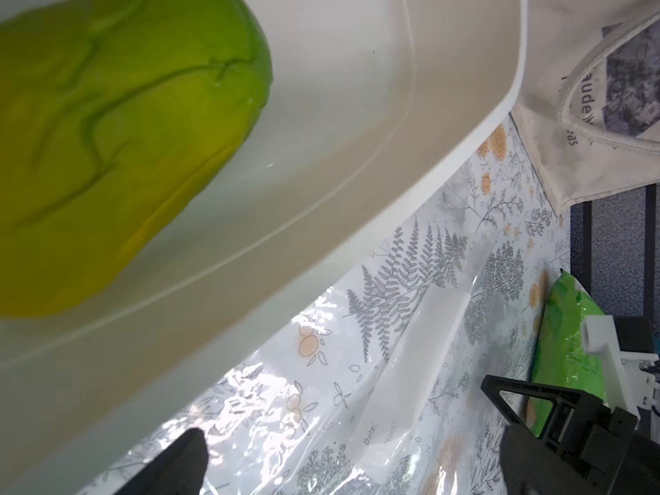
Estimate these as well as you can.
**Question:** Toward which side of the image, left or right, must the green fruit at 84,111 move to be horizontally centred?
**Answer:** right

**Question:** Toward which side of the picture must the white tray at 421,77 be pushed to come into line with the gripper?
**Answer:** left

**Question:** In comparison to the white tray at 421,77, how is the green fruit at 84,111 placed relative to the camera: farther or closer?
**Answer:** closer

